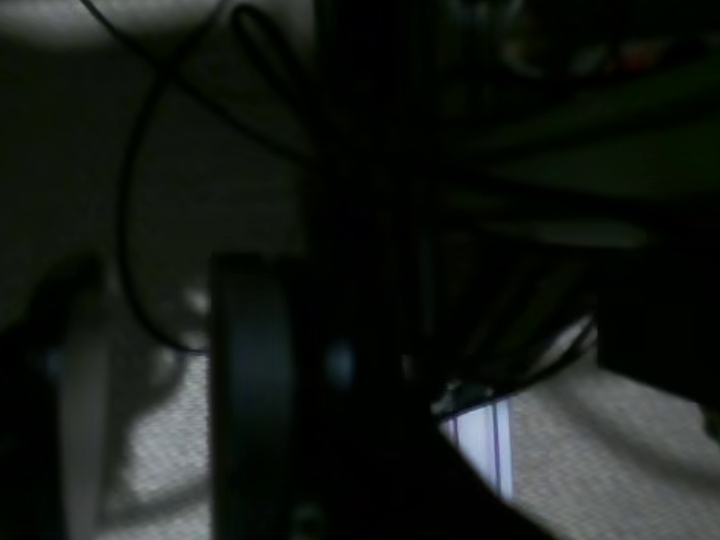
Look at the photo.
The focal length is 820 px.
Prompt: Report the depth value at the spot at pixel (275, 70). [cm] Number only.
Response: 66.1

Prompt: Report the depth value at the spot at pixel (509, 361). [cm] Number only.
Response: 63.8

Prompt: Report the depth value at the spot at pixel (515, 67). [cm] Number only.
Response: 65.7

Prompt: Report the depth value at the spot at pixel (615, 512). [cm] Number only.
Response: 75.5

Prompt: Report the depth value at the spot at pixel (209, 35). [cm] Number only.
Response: 65.4

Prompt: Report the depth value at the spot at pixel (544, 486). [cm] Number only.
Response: 74.6

